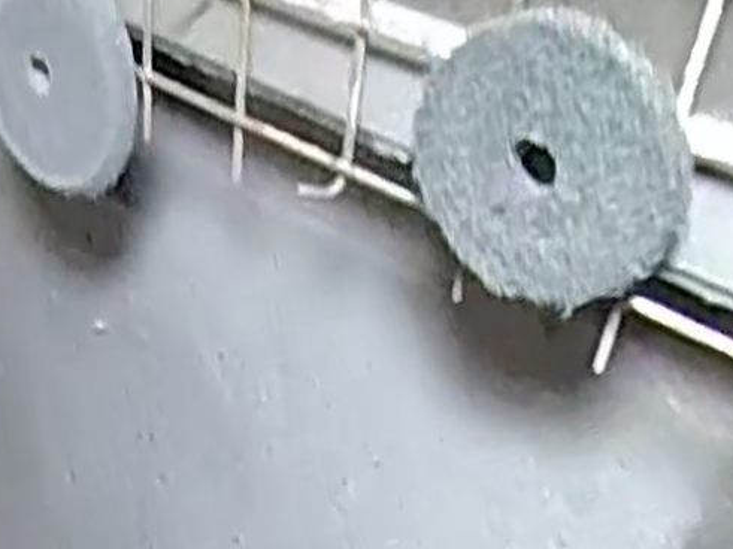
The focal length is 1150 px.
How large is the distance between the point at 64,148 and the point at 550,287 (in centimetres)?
24.3

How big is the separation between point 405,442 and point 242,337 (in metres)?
0.102

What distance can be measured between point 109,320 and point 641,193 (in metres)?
0.409

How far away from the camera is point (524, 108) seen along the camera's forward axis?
36.6cm

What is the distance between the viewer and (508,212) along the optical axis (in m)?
0.386

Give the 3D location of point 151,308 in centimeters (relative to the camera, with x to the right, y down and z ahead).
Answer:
(-12.5, 1.9, 66.2)

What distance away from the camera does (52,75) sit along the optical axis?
51.1 cm

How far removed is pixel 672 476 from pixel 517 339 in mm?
77

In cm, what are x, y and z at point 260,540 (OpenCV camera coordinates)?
(-6.2, 15.7, 67.3)

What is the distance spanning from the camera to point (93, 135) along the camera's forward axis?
0.499m

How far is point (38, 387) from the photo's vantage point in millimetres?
790

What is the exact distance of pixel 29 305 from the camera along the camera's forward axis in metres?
0.744

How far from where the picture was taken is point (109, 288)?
68.1cm

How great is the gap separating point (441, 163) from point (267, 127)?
0.299 feet

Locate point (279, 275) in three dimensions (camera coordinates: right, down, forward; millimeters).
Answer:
(-43, 1, 560)

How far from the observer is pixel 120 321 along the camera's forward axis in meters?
0.689

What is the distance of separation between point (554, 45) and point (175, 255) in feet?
0.998

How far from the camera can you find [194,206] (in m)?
0.571
